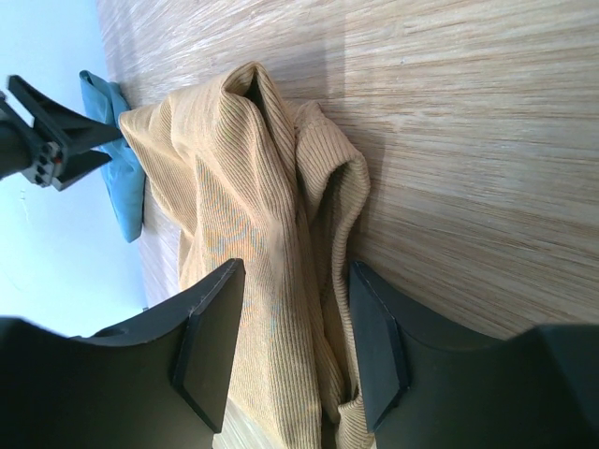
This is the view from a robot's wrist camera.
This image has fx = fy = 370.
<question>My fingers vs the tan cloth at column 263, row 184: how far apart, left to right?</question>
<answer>left: 0.4 in</answer>
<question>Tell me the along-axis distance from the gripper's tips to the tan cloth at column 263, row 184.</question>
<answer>0.6 in</answer>
